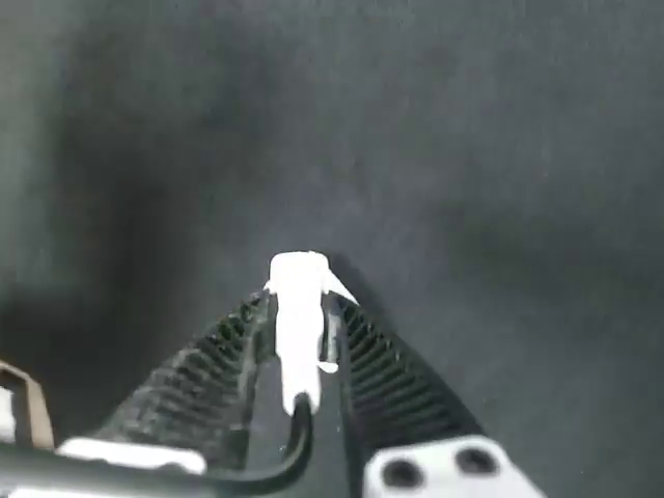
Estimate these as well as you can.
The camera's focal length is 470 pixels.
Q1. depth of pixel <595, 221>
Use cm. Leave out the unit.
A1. 20.8

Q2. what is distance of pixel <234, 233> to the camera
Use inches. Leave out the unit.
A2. 8.5

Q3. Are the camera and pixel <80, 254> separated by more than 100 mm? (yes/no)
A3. Yes.

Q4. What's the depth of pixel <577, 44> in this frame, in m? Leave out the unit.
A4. 0.194

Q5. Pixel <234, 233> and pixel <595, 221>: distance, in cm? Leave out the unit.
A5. 16.1

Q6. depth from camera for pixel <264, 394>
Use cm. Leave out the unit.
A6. 23.3

